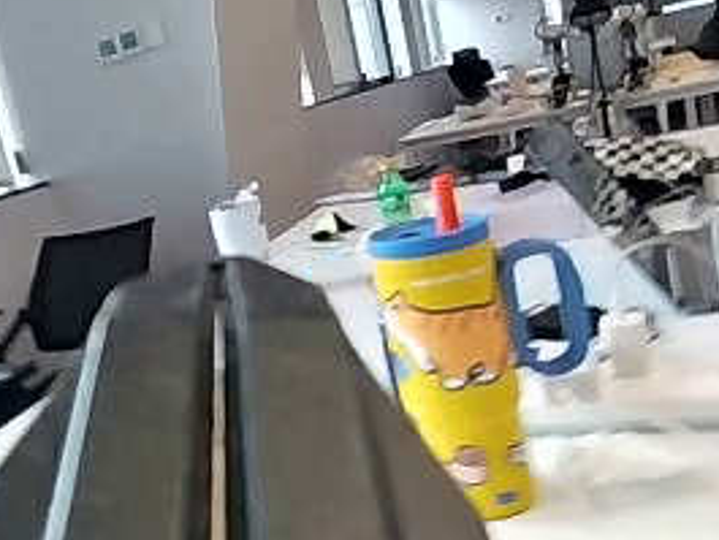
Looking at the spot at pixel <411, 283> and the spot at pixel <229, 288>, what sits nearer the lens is the spot at pixel <229, 288>.
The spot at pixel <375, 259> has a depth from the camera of 58.2 cm.
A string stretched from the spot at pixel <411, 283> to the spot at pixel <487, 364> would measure 7.4 cm.
